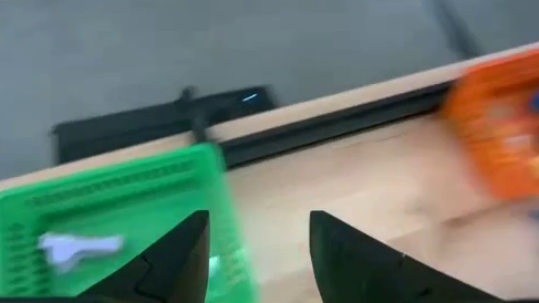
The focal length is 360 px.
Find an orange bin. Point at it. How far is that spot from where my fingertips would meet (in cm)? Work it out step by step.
Where the fingertips would meet: pixel (262, 225), depth ≈ 11.0 cm
Orange bin: pixel (482, 125), depth ≈ 28.5 cm
Ahead = object depth - fingertip depth = 28.5 - 11.0 = 17.5 cm
Right of the fingertips ≈ 19.3 cm
Down from the fingertips ≈ -4.9 cm
Distance = √(ahead² + right² + down²) = √(17.5² + 19.3² + (-4.9)²) = 26.5 cm
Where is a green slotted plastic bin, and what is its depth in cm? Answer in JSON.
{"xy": [132, 198], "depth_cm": 27.9}
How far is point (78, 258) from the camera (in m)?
0.247
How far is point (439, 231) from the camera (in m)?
0.290
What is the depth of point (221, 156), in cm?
29.5
